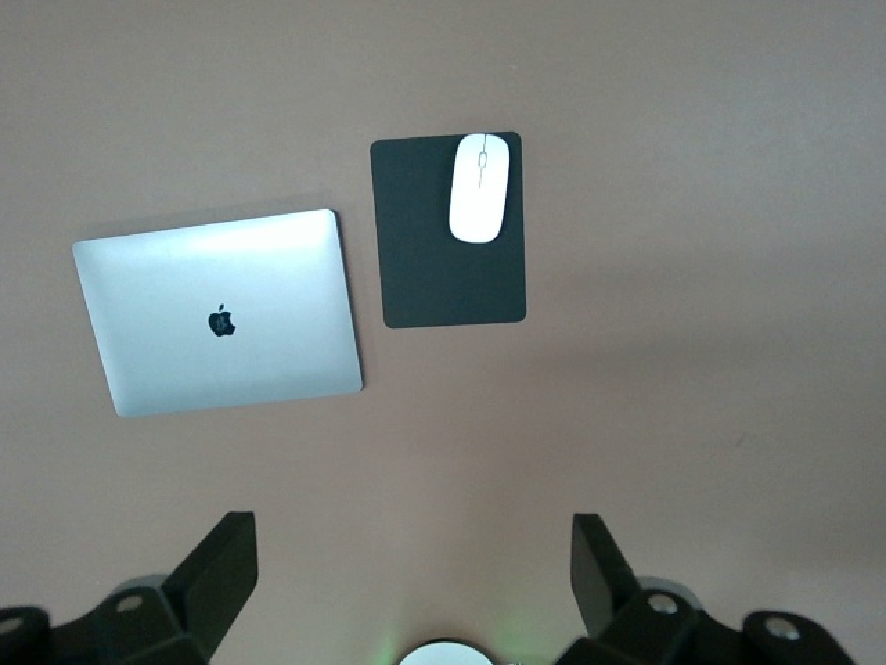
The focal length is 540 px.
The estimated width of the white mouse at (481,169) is two inches.
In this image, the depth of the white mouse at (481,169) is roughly twenty-two inches.
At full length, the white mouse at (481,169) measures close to four inches.
